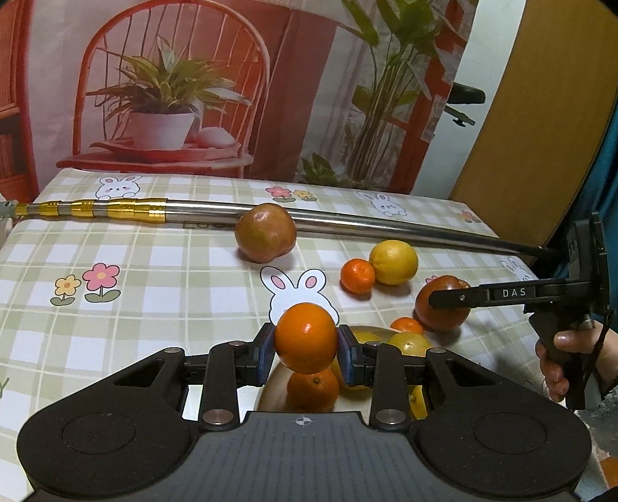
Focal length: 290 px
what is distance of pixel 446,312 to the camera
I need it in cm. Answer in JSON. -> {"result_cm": 27.8}
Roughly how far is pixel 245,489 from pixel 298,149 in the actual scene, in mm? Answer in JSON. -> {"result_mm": 705}
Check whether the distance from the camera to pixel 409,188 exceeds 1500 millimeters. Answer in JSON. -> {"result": false}
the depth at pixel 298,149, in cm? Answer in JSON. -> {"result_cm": 68.1}
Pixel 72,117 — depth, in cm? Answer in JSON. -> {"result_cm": 41.0}
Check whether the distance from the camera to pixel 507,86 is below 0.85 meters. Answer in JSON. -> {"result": true}
